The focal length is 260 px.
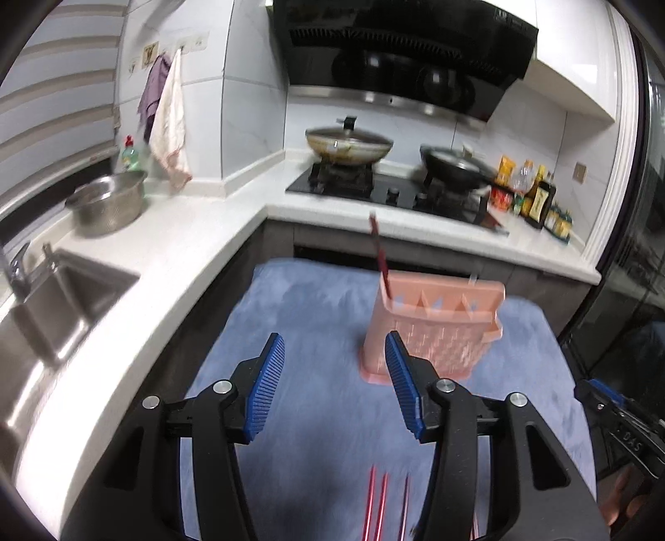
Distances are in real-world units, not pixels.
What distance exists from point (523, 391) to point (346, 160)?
2.616 ft

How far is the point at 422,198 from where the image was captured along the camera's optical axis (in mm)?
757

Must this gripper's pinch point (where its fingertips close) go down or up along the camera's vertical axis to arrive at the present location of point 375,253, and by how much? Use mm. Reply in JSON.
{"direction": "up", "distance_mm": 83}

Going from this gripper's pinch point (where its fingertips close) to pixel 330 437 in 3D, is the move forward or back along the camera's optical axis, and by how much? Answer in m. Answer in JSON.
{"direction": "forward", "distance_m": 0.137}

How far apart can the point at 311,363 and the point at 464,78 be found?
1090 mm

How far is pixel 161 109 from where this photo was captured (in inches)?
19.05

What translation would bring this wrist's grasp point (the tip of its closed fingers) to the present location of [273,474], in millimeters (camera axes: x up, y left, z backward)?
(-200, 68, -88)

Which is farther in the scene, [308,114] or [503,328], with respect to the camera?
[308,114]

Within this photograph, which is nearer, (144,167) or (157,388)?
(157,388)

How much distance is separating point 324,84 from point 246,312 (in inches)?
38.26

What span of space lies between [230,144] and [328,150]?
0.315 meters

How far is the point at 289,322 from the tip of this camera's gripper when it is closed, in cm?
29.9

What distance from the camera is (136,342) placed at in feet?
0.853

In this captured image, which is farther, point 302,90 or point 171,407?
point 302,90

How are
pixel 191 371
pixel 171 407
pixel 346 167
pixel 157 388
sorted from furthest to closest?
pixel 346 167
pixel 191 371
pixel 157 388
pixel 171 407

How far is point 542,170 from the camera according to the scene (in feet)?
2.634

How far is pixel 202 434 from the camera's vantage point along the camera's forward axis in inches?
2.08

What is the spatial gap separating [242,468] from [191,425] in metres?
0.247

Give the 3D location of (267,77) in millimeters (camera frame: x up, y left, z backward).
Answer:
(708, 241, -722)

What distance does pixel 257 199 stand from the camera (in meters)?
0.691

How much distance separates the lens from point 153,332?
0.284 m

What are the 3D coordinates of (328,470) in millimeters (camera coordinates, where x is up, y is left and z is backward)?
(-233, 6, -231)

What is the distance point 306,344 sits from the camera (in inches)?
15.09

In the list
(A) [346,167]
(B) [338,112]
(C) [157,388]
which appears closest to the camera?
(C) [157,388]

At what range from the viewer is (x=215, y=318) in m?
0.500

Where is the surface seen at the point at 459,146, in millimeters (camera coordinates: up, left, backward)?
(585, -599, -1004)

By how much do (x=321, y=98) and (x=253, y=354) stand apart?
43.22 inches
